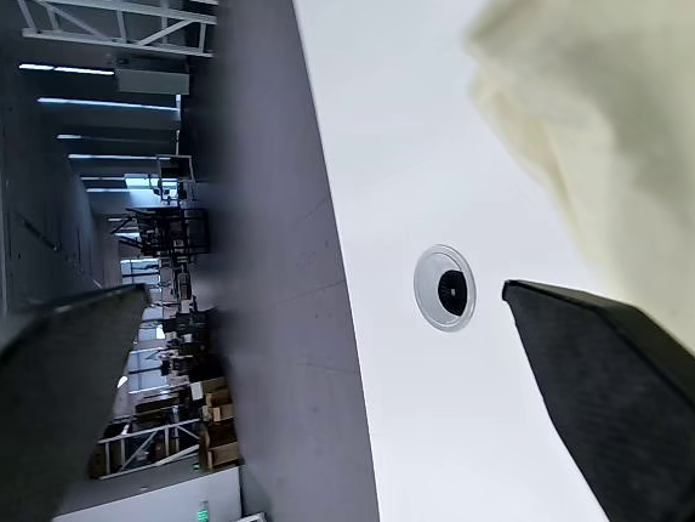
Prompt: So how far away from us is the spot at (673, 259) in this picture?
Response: Roughly 13.8 cm.

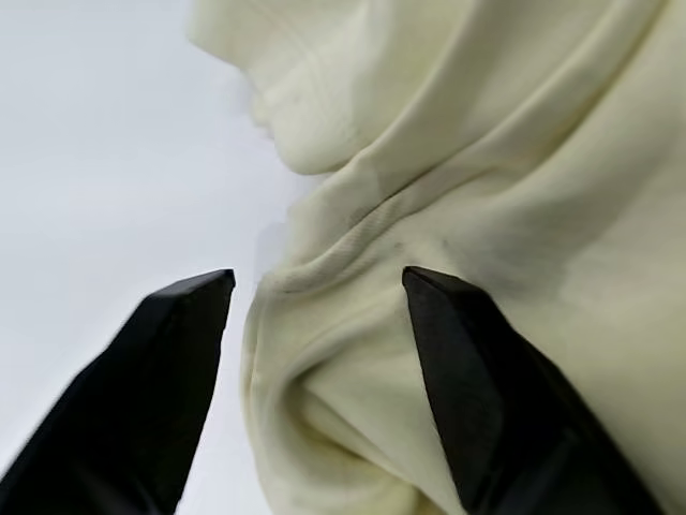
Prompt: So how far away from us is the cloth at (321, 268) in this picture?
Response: Roughly 10.0 cm.

